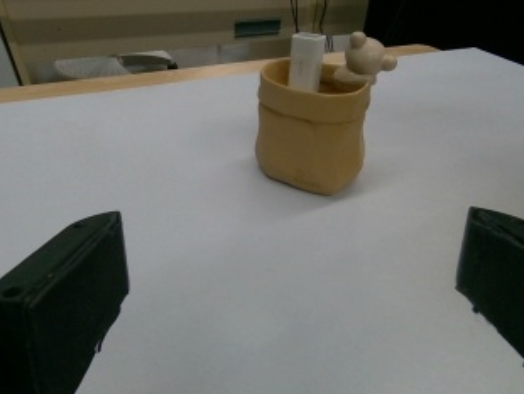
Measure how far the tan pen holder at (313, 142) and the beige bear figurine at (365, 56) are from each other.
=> About 2.6in apart.
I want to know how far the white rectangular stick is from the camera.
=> Depth: 9.6in.
